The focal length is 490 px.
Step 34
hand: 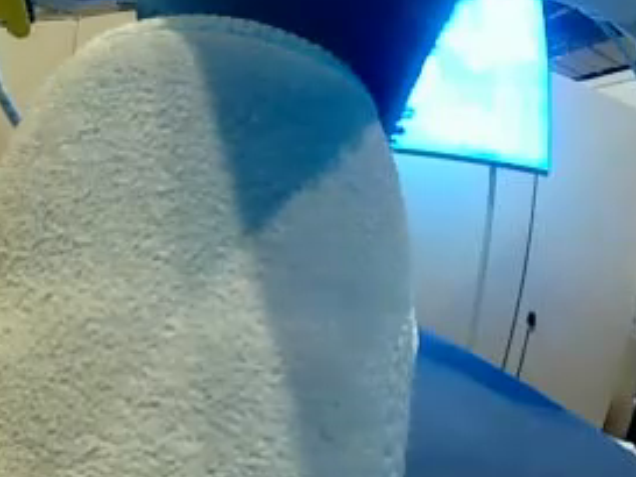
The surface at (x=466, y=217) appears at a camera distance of two hundred twenty-four centimetres.
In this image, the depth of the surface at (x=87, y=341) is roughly five centimetres.
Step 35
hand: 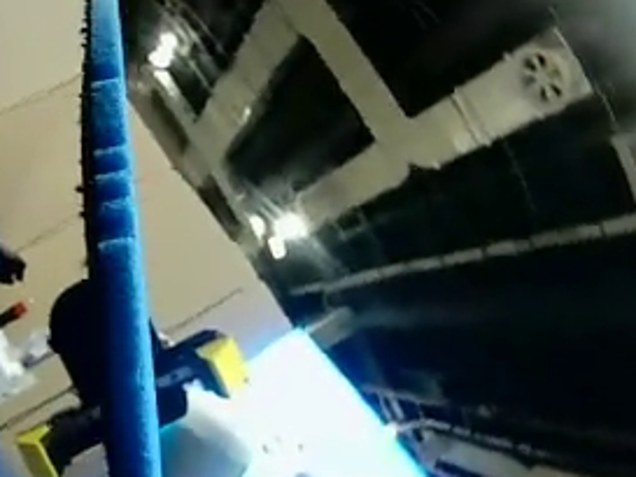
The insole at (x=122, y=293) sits seven centimetres from the camera.
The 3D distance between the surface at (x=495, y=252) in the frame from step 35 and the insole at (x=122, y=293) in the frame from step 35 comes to four hundred seventy-two centimetres.
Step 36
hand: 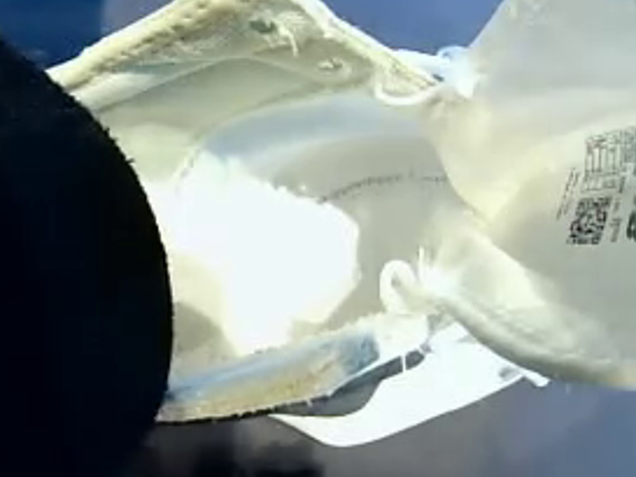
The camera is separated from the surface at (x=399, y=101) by eleven centimetres.
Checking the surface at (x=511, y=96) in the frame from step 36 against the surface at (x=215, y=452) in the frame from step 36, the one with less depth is the surface at (x=511, y=96) in the frame from step 36.
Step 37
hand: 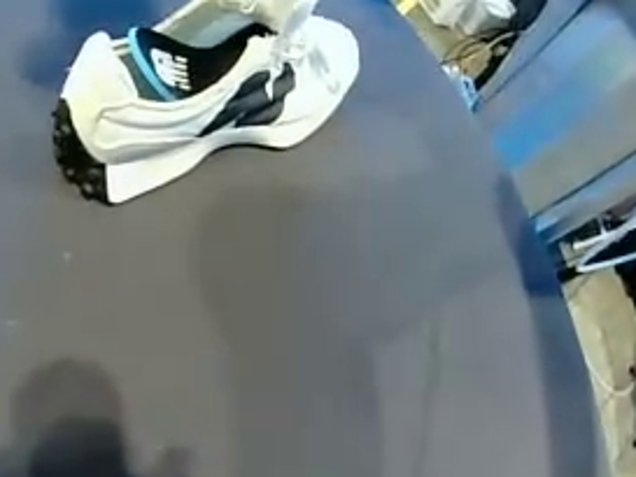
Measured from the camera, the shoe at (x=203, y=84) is thirty-four centimetres away.
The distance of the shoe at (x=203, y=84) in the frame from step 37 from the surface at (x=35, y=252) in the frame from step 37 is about seventeen centimetres.
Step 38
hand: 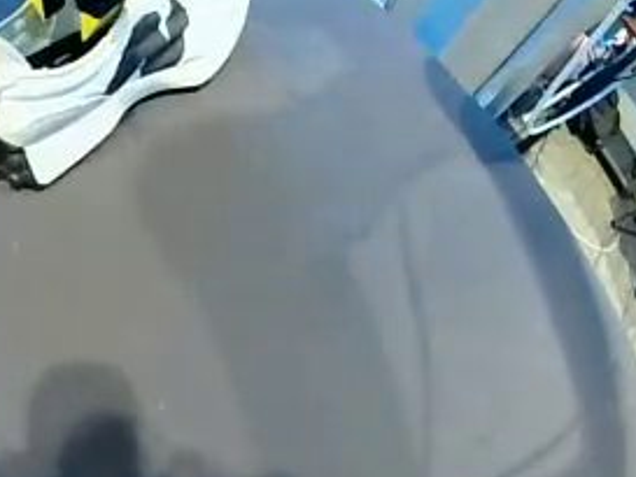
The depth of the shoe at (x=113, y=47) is twenty-eight centimetres.
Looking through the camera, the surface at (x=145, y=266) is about thirty-two centimetres away.
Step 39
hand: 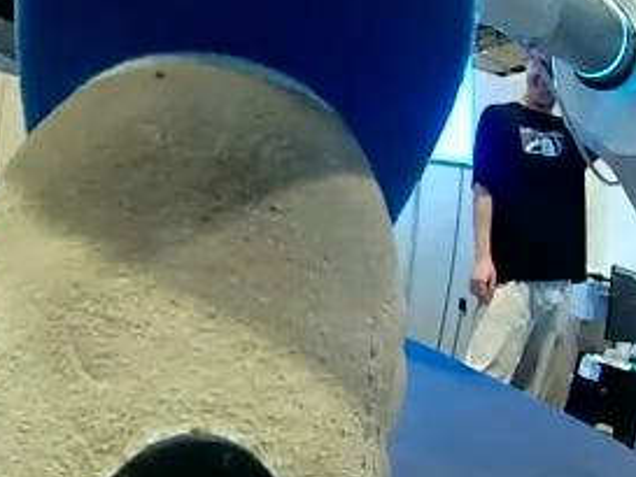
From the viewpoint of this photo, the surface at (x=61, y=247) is six centimetres away.
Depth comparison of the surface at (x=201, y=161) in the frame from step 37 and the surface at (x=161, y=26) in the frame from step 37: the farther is the surface at (x=201, y=161) in the frame from step 37.
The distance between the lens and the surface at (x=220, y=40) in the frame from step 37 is thirty-six centimetres.
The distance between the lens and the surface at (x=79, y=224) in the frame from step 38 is thirty-one centimetres.
